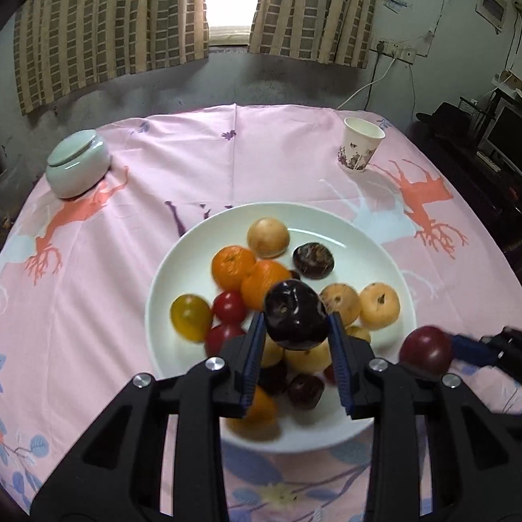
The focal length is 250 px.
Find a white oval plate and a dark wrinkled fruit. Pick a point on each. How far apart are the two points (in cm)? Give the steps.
White oval plate: pixel (363, 262), depth: about 27.3 cm
Dark wrinkled fruit: pixel (312, 258), depth: about 25.3 cm
Offset across the image: about 6.0 cm
Depth offset = 27.3 - 25.3 = 2.0 cm
Straight-line distance = sqrt(offset across the image^2 + depth offset^2) = sqrt(6.0^2 + 2.0^2) = 6.3 cm
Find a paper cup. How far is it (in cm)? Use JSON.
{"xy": [361, 138], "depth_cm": 34.6}
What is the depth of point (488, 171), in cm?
75.8
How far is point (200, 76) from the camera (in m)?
0.746
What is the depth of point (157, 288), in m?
0.202
